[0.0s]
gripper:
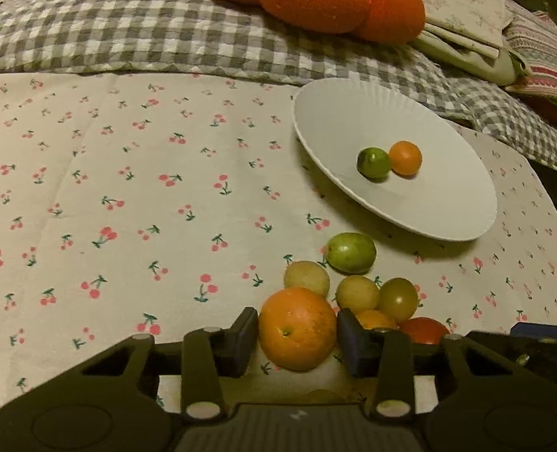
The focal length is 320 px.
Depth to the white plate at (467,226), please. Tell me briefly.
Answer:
It's roughly 0.237 metres from the lens.
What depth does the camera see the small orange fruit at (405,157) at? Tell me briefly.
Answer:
That's 0.287 metres.
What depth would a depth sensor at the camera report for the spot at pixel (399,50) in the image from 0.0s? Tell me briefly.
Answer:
The depth is 0.422 metres.
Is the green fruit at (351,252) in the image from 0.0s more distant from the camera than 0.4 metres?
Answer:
No.
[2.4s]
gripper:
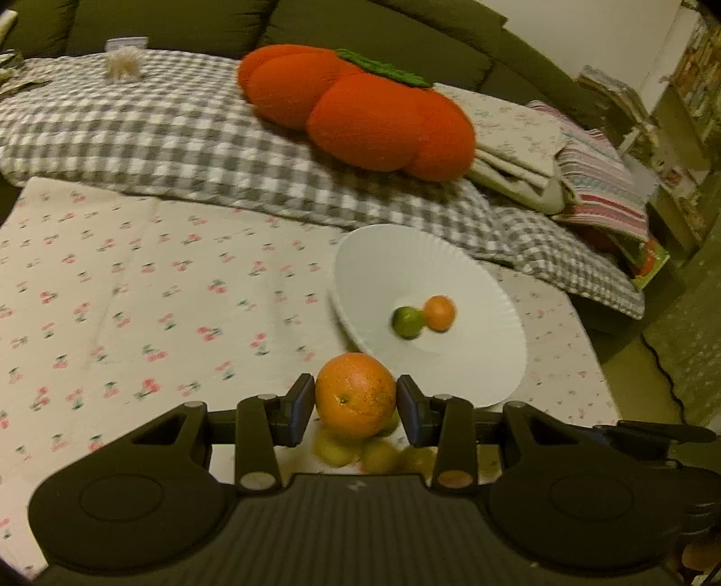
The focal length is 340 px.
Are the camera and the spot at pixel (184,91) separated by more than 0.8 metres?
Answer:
No.
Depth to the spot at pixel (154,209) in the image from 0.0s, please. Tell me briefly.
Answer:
Maybe 0.216 metres.
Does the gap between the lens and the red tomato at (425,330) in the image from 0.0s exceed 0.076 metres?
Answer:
Yes.
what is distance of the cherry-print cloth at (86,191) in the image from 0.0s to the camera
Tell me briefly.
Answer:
Looks like 0.209 metres.
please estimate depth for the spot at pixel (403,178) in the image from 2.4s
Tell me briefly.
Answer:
Around 0.430 metres.
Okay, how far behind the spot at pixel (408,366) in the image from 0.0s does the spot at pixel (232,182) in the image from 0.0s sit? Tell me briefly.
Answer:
By about 0.163 metres.
